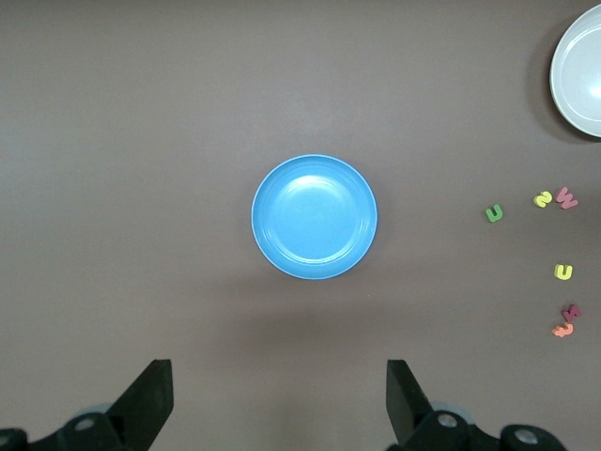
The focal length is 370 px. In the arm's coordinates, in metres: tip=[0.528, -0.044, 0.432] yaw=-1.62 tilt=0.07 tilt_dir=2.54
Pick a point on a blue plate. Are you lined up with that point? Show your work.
Blue plate: at (314, 216)
Spot straight below the gripper: (307, 228)
Error right in the picture ≈ 0.011 m
Error up in the picture ≈ 0.020 m
Picture right, in the arm's axes = (cos(yaw), sin(yaw)) = (cos(-1.62), sin(-1.62)) = (-0.049, -0.999)
Picture up, in the arm's axes = (-sin(yaw), cos(yaw)) = (0.999, -0.049)
Move = error right × picture right + error up × picture up = 0.011 × (-0.049, -0.999) + 0.020 × (0.999, -0.049) = (0.019, -0.012) m
Target = tip + move = (0.528, -0.044) + (0.019, -0.012) = (0.547, -0.056) m
Length of the move = √(0.019² + (-0.012)²) = 0.022 m
Lined up (within 0.02 m)? 0.022 ≥ 0.02, so no
